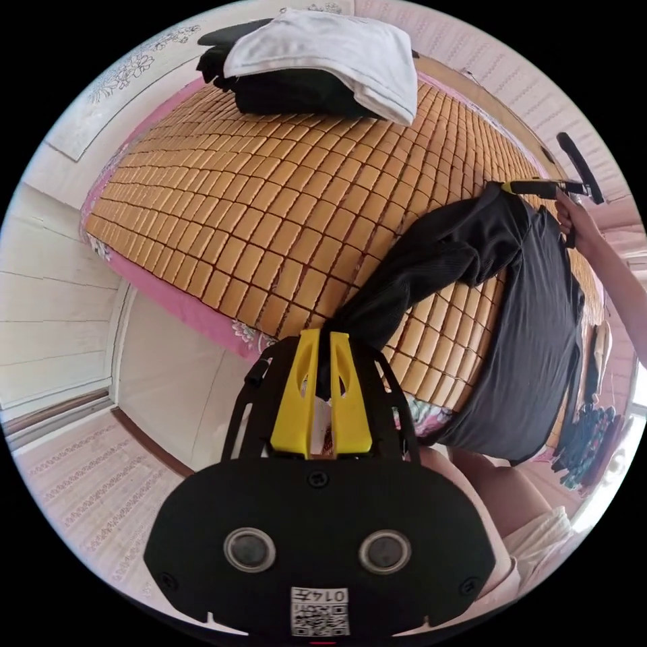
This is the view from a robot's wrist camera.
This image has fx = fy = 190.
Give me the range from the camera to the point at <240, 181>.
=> That's 0.175 m.
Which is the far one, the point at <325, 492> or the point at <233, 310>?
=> The point at <233, 310> sits farther back.
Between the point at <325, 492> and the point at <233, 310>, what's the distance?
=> Around 0.182 m.
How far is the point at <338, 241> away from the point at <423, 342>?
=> Looks like 0.140 m.
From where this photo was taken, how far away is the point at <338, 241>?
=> About 0.184 m.
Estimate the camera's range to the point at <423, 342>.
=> I'd say 0.190 m.
